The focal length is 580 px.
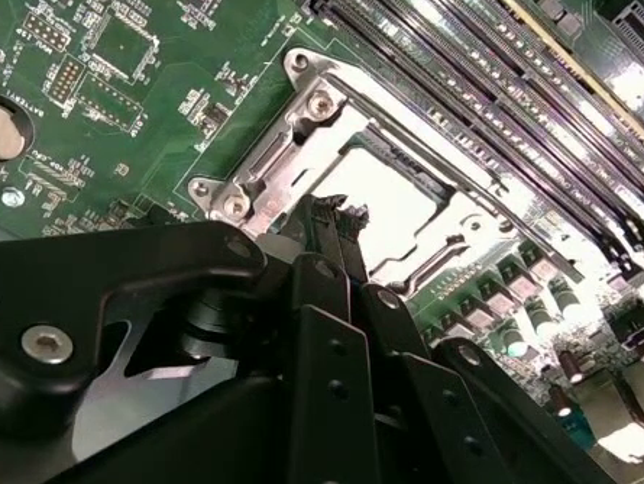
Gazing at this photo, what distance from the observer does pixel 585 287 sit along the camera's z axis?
0.747ft

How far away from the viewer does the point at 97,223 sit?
208 mm

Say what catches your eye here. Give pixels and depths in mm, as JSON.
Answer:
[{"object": "cpu", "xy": [398, 200], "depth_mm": 196}, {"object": "cover", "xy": [317, 103], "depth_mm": 177}]

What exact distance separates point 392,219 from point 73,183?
113 mm

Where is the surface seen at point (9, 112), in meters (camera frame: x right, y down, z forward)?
(-0.100, -0.042, 0.177)

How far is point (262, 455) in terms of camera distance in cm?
7.6

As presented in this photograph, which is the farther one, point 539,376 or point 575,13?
point 539,376

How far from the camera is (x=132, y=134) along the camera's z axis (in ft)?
0.616

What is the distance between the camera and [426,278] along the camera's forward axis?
0.715 ft

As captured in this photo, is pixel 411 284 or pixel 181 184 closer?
pixel 181 184

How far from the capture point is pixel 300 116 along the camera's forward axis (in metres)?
0.180

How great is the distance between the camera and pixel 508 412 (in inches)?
4.25

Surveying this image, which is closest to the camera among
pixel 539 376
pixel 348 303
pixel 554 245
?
pixel 348 303

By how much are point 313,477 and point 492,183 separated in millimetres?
153

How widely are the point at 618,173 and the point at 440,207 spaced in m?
0.058

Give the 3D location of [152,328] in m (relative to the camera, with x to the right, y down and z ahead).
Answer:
(-0.033, 0.017, 0.108)

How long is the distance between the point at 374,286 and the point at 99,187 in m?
0.116

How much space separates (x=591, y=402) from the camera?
25.0 cm
